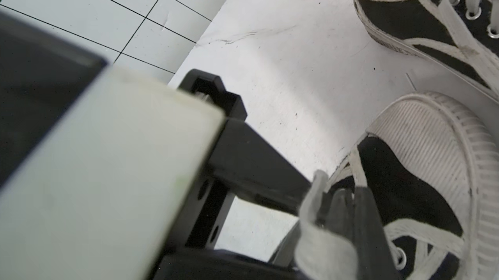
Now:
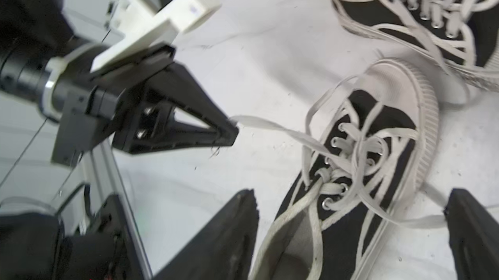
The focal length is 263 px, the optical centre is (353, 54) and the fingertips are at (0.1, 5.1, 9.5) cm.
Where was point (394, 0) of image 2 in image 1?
[442, 1]
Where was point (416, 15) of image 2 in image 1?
[478, 28]
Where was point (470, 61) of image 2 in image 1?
out of view
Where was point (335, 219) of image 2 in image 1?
out of view
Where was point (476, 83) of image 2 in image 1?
out of view
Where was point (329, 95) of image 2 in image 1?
[341, 128]
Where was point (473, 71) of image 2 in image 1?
out of view
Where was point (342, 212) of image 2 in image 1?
out of view
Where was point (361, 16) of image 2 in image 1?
[388, 23]
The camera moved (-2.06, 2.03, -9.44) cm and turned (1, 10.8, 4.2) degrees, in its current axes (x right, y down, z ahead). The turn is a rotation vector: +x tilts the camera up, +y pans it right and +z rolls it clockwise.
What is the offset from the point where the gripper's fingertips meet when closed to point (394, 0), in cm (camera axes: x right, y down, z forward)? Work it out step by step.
Same point in image 1: (442, 1)
Lens distortion: small
Corrected for the turn = (442, 1) rotated by (-1, -10.8, -4.2) degrees = (386, 4)
Shift in x = 386 - 394 = -8 px, too small to triangulate
Depth ≈ 25.6 cm
Right of the camera ≈ 4.1 cm
Down from the camera ≈ -4.9 cm
From the fingertips = (right, down, depth) - fingertips = (4.1, -4.9, 25.6) - (0.1, 5.1, 9.5) = (4.0, -10.0, 16.1) cm
Between the fingers? no
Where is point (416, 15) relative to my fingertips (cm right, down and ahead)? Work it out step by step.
Same point in image 1: (478, 28)
Lens distortion: small, but non-square pixels can throw off triangulation
Depth ≈ 25.2 cm
Right of the camera ≈ 6.1 cm
Down from the camera ≈ -3.5 cm
From the fingertips = (right, down, depth) - fingertips = (6.1, -3.5, 25.2) - (0.1, 5.1, 9.5) = (6.0, -8.6, 15.7) cm
Between the fingers? no
